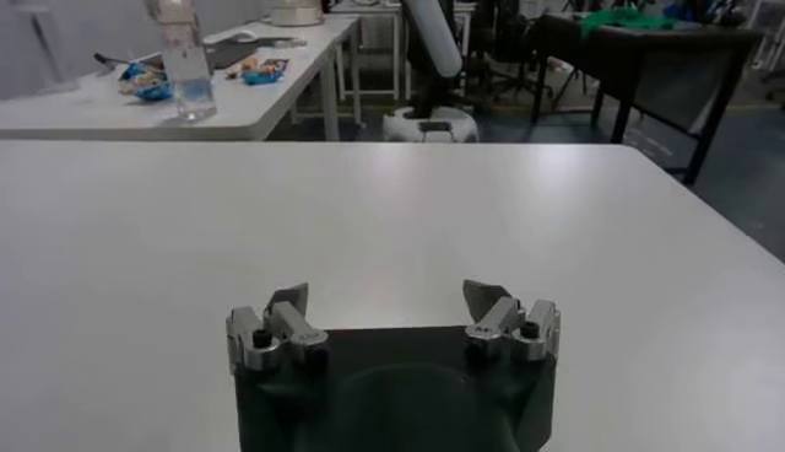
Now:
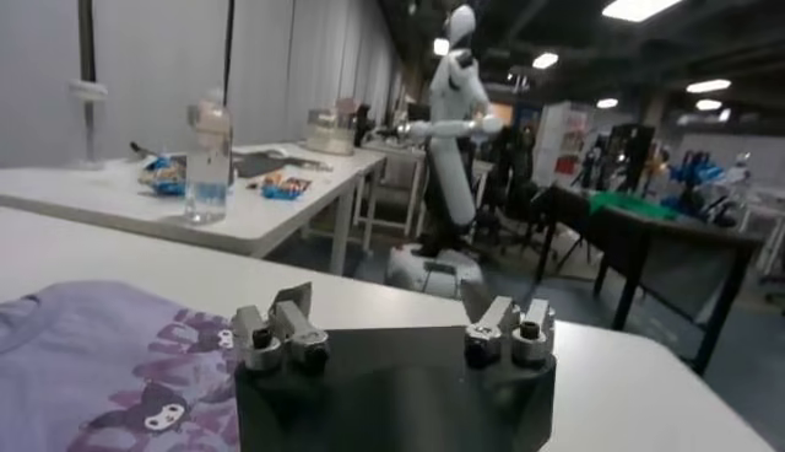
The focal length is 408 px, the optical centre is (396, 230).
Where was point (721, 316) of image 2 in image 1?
[715, 122]
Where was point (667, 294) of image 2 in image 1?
[663, 110]
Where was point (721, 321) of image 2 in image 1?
[714, 127]
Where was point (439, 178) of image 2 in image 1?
[420, 31]
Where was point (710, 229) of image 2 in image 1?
[711, 31]
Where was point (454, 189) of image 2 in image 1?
[437, 40]
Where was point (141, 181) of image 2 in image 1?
[123, 91]
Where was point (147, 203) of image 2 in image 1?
[138, 111]
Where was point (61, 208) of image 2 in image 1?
[63, 131]
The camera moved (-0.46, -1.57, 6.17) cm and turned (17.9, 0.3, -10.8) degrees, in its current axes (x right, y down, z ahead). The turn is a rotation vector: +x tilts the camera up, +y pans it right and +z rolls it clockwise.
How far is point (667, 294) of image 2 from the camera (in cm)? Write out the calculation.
Same point in image 1: (663, 110)
Lens distortion: small
Without the rotation = (663, 110) rotated by (-17.9, -0.3, 10.8) degrees = (660, 290)
Disparity in x = 660 - 667 = -7 px, too small to triangulate
Depth by eye: about 226.6 cm
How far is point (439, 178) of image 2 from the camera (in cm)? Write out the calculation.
Same point in image 1: (420, 31)
Lens distortion: small
Without the rotation = (420, 31) rotated by (-17.9, -0.3, 10.8) degrees = (438, 178)
Disparity in x = 438 - 439 = -1 px, too small to triangulate
Depth by eye: about 220.8 cm
